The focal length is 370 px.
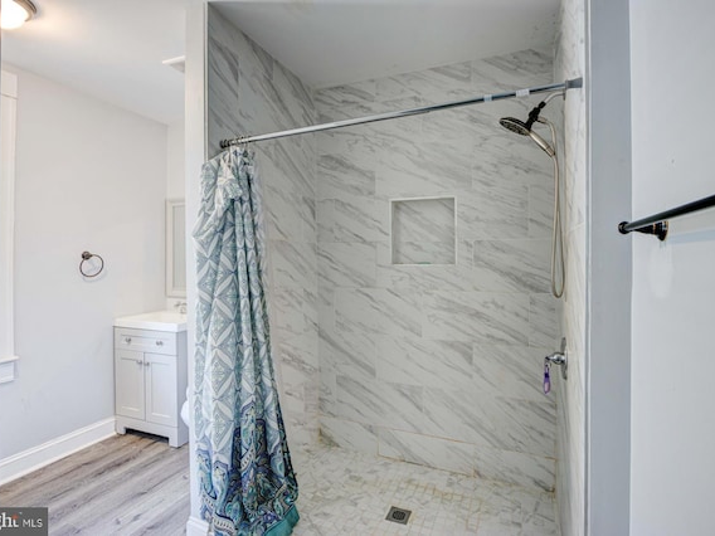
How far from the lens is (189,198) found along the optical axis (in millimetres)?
1840

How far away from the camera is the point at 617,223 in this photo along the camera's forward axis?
870mm

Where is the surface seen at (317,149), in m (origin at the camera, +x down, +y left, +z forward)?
(-0.86, 0.28, 2.68)

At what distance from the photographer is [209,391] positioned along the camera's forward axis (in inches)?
65.8

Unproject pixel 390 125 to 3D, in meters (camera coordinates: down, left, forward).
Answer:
(-0.95, -0.22, 2.45)

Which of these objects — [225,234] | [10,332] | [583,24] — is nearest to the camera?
[583,24]

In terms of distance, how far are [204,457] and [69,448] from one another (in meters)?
1.81

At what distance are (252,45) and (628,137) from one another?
2026 millimetres

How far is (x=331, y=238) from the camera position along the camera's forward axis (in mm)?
2648

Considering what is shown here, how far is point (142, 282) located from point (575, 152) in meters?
3.43

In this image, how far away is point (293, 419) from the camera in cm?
242

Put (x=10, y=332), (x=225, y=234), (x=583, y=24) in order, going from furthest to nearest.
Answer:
(x=10, y=332)
(x=225, y=234)
(x=583, y=24)

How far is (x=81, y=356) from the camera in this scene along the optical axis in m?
2.84

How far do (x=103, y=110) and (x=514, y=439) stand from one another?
384 centimetres

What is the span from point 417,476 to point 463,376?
0.68 metres

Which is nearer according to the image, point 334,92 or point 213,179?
point 213,179

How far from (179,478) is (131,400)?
948 millimetres

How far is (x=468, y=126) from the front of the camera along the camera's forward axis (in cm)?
225

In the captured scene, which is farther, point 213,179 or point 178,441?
point 178,441

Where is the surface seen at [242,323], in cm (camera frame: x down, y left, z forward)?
(26, 54, 174)

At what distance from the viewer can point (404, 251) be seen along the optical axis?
250 centimetres

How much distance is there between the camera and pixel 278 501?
1787 mm

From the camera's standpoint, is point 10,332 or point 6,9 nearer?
point 6,9
